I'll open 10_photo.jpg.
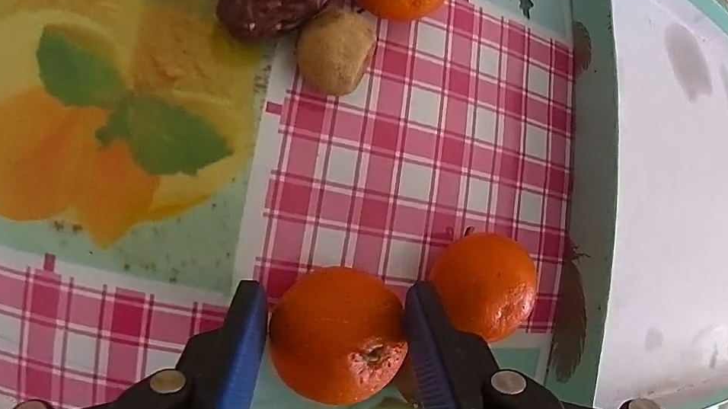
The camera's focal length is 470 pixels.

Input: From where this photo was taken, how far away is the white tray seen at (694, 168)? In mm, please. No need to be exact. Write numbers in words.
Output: two hundred four millimetres
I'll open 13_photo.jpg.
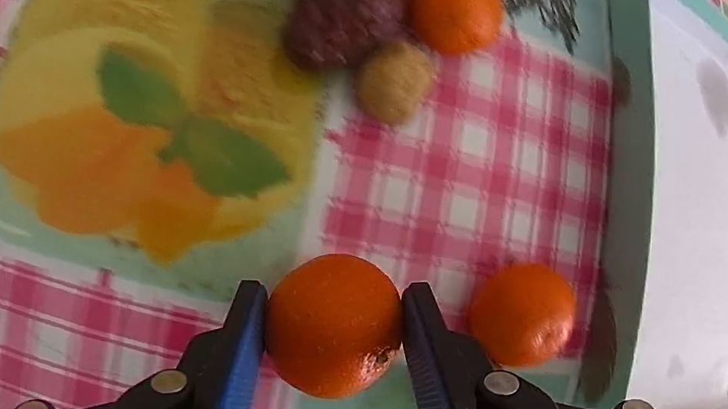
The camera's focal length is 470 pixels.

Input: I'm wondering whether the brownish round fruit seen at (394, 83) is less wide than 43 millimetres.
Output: yes
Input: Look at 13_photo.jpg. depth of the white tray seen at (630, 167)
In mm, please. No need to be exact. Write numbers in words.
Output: one hundred sixty-one millimetres
